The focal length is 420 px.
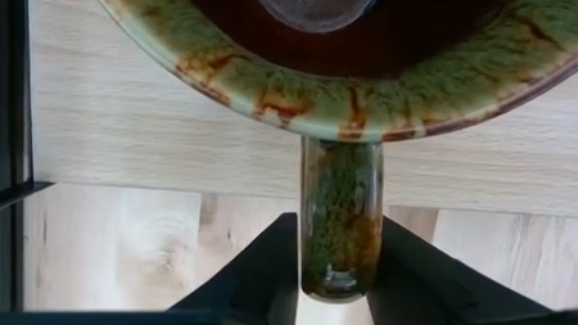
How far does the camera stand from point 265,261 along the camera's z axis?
76 mm

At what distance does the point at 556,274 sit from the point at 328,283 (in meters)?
0.219

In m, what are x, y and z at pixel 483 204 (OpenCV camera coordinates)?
(0.087, 0.019, 0.187)

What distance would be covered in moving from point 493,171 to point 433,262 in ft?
0.419

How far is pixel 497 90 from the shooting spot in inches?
2.48

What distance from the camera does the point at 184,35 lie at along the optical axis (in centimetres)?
6.3

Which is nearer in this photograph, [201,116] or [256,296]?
[256,296]

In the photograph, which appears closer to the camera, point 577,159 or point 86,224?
point 577,159

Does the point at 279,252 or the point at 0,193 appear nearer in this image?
the point at 279,252

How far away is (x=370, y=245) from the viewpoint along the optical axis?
0.085m

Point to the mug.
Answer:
(387, 64)

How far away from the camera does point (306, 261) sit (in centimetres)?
8.7

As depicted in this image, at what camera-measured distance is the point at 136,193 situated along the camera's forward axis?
0.735ft

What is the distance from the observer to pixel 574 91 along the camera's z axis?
0.178 m

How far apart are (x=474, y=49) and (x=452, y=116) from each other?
0.073 feet

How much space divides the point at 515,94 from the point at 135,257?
0.217 metres

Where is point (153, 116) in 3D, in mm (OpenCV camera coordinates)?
(-57, -19, 174)

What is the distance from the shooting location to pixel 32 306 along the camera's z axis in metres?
0.235
